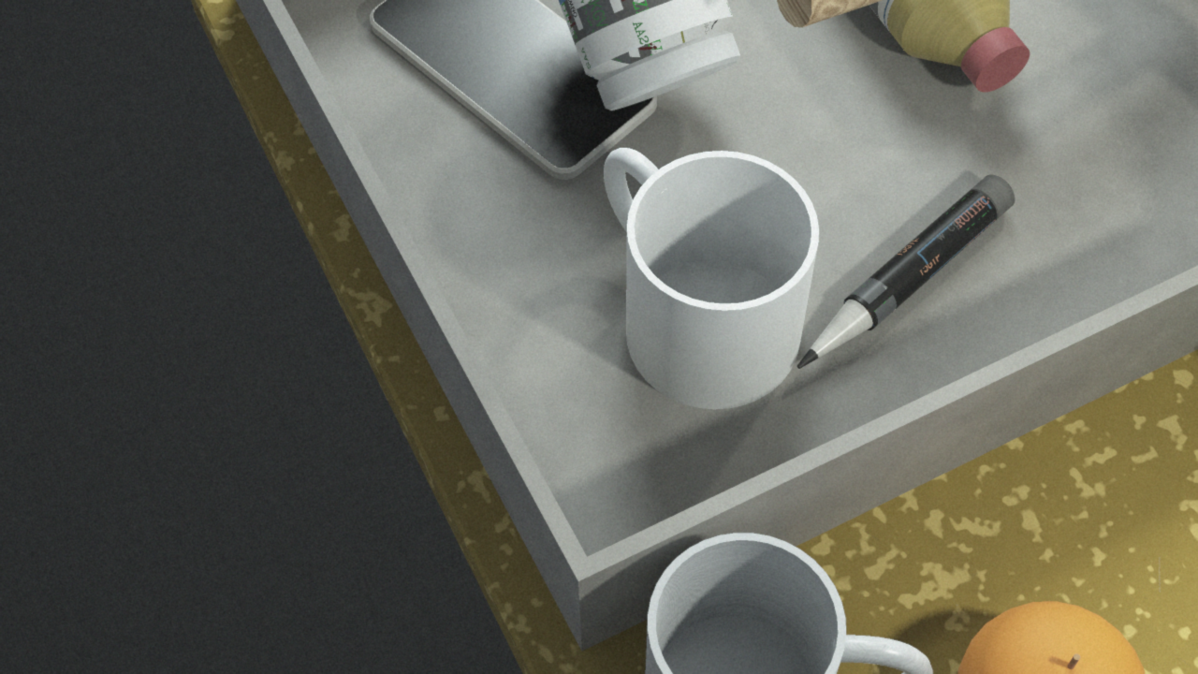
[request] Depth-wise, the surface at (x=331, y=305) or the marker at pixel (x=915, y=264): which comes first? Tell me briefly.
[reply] The marker at pixel (x=915, y=264), by the look of it.
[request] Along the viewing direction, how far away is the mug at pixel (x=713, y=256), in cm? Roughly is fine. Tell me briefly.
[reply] 80 cm from the camera.
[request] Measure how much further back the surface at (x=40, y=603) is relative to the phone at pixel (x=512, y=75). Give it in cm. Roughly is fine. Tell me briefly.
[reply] Roughly 84 cm farther from the camera.
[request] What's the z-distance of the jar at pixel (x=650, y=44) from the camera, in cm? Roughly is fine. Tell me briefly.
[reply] Looks like 78 cm.
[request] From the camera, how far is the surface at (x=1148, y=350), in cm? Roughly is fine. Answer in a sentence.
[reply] I'd say 75 cm.
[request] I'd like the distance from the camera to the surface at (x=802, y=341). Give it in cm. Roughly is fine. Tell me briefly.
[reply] Around 79 cm.
